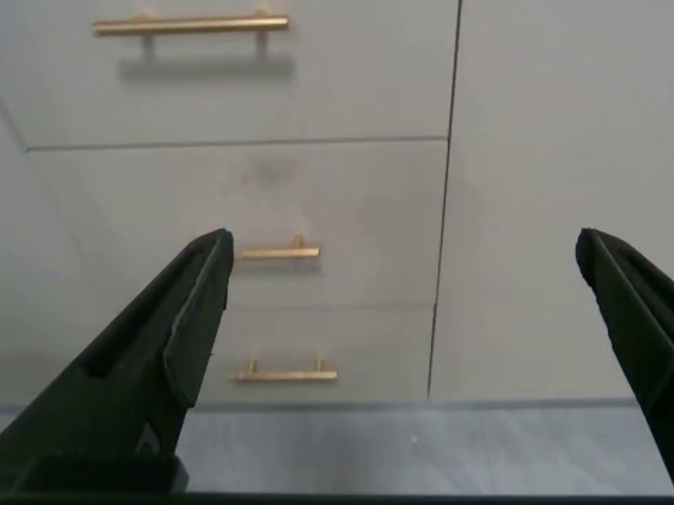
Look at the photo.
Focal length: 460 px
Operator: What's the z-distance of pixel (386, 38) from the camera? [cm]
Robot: It's about 38.1 cm away.
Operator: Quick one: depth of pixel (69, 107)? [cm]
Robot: Pixel (69, 107) sits about 43.6 cm away.
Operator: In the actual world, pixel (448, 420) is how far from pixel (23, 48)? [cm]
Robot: I'd say 73.0 cm.
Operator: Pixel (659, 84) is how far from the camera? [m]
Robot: Approximately 0.396 m.
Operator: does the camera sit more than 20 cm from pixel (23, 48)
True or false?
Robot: True
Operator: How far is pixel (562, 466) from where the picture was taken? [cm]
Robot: Approximately 68.6 cm.
